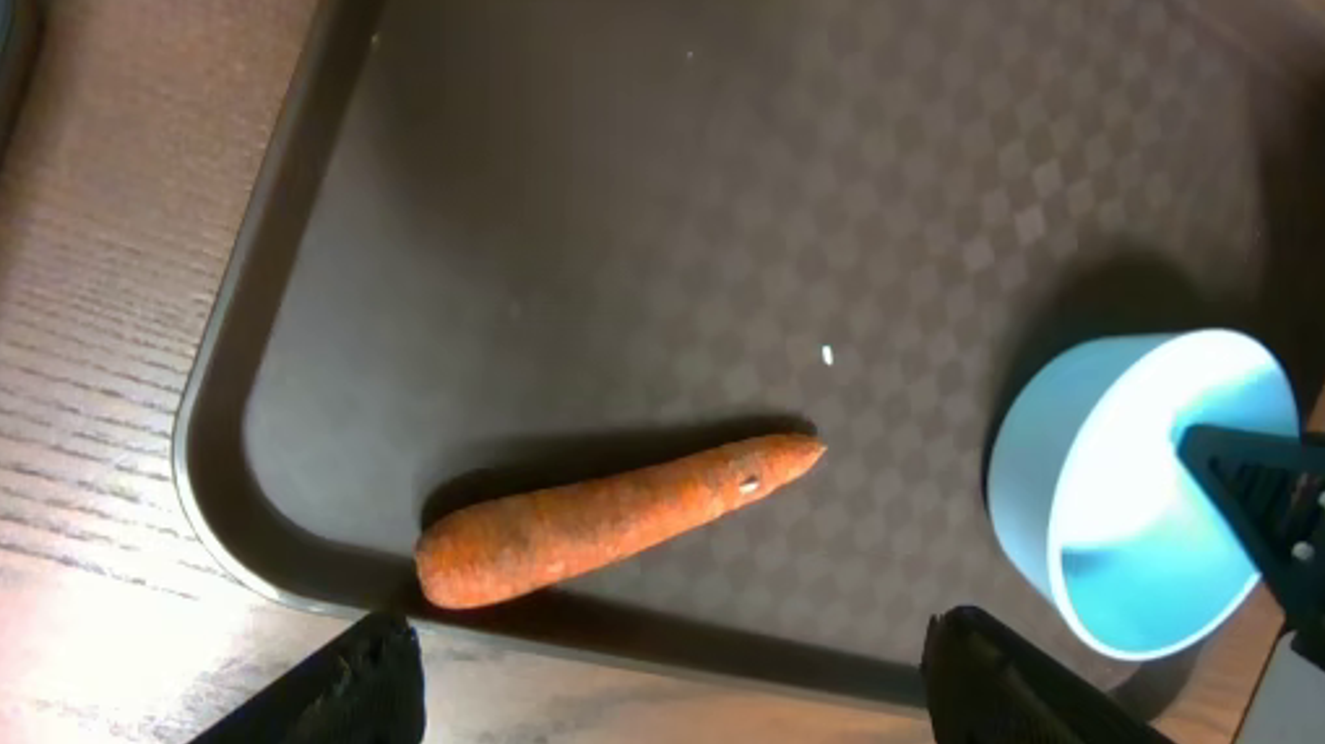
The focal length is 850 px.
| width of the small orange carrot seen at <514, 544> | 23 millimetres. |
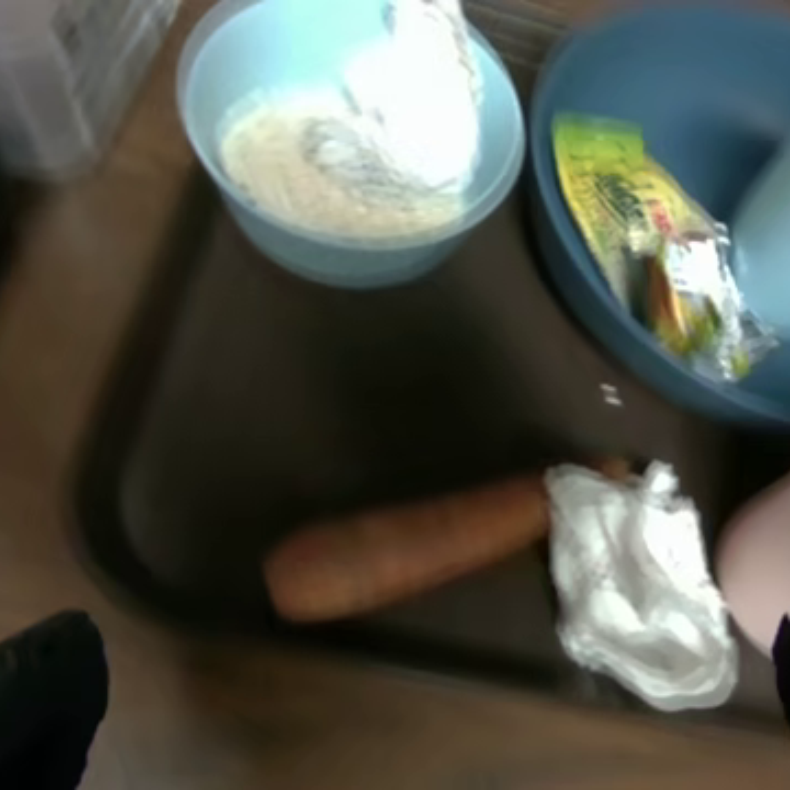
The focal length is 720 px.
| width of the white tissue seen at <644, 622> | 47 millimetres. |
